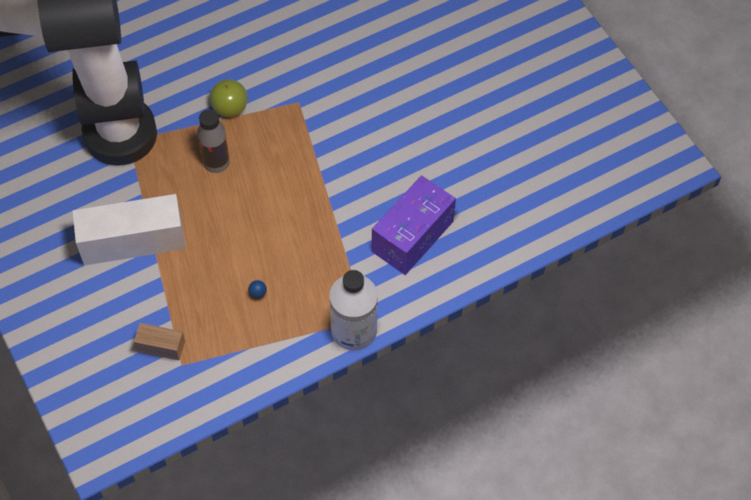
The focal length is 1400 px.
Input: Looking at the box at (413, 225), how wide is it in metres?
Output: 0.09m
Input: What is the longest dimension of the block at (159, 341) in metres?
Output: 0.07m
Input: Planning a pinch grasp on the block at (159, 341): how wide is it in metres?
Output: 0.04m
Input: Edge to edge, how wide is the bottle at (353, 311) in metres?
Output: 0.07m
